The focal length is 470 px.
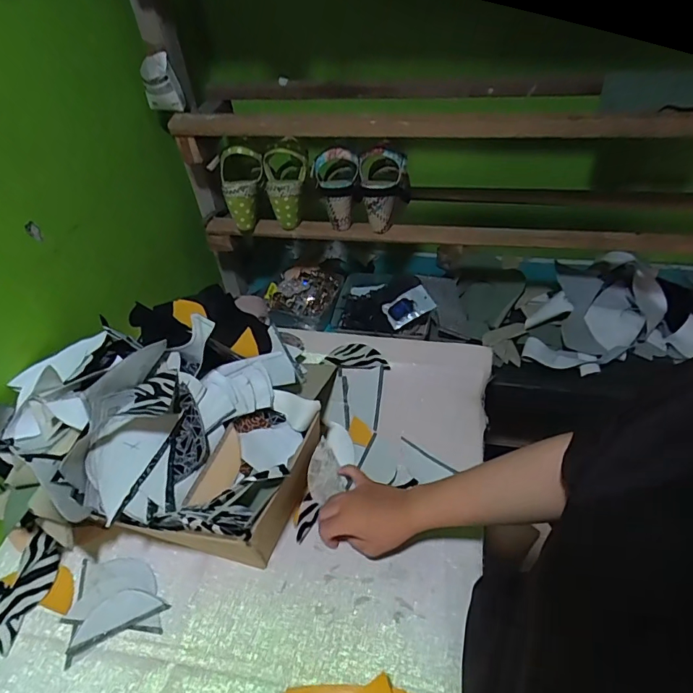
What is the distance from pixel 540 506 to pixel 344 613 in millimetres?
255

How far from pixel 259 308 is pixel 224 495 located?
1.237 feet

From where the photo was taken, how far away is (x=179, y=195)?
888 millimetres

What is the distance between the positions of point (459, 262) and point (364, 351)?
45.5 centimetres

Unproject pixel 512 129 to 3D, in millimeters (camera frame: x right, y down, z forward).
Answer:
(233, -305, 652)

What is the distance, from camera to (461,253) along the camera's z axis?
1.08m

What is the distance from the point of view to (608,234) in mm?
761

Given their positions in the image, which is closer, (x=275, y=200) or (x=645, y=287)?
(x=275, y=200)

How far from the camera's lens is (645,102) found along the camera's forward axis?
1.950ft

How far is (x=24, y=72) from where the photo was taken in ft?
1.88

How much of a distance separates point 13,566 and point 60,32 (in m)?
0.68

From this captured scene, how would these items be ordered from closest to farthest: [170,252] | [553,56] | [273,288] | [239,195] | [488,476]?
[488,476], [553,56], [239,195], [170,252], [273,288]

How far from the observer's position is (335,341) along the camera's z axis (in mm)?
825

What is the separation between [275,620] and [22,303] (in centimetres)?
49.5

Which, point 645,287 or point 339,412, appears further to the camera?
point 645,287

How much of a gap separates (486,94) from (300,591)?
73.5cm

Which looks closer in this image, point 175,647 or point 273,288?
point 175,647

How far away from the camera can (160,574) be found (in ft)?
1.84

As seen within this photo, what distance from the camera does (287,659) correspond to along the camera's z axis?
19.73 inches

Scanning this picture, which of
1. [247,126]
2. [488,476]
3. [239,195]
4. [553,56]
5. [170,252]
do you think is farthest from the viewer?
[170,252]

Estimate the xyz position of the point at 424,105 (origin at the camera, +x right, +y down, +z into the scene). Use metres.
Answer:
(0.127, -0.392, 0.758)

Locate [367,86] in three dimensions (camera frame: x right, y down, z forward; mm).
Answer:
(34, -411, 736)

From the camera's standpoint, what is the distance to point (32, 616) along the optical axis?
0.54 metres
